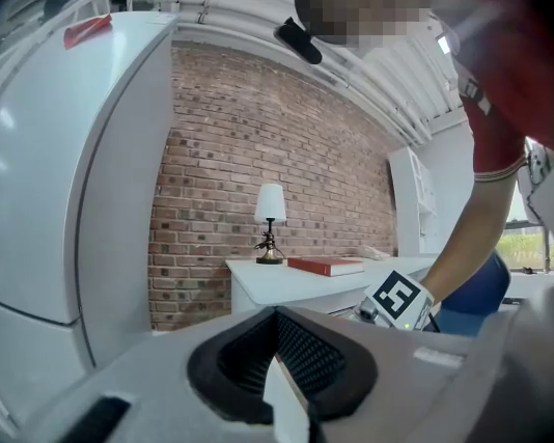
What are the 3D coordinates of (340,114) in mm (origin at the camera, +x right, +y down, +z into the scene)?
(663, -1107, 1415)

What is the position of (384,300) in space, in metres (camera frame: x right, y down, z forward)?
(0.153, 0.108, 0.183)

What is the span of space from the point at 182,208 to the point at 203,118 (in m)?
0.576

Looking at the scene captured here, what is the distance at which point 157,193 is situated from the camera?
67.6 cm

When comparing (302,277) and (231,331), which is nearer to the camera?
(231,331)

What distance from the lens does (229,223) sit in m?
0.822

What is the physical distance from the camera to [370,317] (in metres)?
0.189

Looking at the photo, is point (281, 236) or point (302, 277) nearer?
point (302, 277)

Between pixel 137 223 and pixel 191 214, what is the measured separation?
29.9 cm

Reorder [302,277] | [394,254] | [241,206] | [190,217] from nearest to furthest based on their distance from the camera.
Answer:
[302,277] → [190,217] → [241,206] → [394,254]

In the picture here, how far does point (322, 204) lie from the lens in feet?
3.670

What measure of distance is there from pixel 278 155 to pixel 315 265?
79.3cm

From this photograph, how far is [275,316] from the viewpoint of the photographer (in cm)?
9.5

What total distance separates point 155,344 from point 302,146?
4.109ft

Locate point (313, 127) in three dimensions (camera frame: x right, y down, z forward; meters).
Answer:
(0.310, -0.787, 1.202)

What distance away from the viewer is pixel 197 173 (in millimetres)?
779

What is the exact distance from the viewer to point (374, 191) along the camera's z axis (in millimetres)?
1457

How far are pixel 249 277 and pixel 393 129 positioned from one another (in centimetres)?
285.6

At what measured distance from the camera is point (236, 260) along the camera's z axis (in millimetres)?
771

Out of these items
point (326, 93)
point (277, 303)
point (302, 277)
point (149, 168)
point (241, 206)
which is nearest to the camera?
point (277, 303)

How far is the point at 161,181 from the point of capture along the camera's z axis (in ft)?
2.265

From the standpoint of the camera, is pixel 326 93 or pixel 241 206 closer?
pixel 241 206

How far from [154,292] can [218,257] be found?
37.9 centimetres
